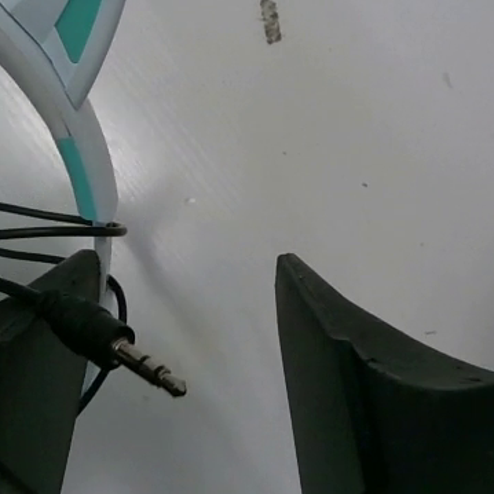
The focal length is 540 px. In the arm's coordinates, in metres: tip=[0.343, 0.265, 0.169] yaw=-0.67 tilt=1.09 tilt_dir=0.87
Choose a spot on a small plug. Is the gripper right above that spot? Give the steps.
Small plug: at (87, 328)
Where the gripper would land: (180, 288)
Error right in the picture ≈ -0.020 m
Error up in the picture ≈ -0.016 m
Picture right, in the arm's axes = (cos(yaw), sin(yaw)) = (cos(-0.67), sin(-0.67)) = (0.784, -0.621)
Picture up, in the arm's axes = (-sin(yaw), cos(yaw)) = (0.621, 0.784)
Move = error right * picture right + error up * picture up = -0.020 * (0.784, -0.621) + (-0.016) * (0.621, 0.784) = (-0.026, 0.000) m
Target = tip + move = (0.343, 0.265) + (-0.026, 0.000) = (0.317, 0.265) m
Length of the move = sqrt((-0.026)^2 + 0.000^2) = 0.026 m
Lined up (within 0.02 m)? 0.026 >= 0.02, so no
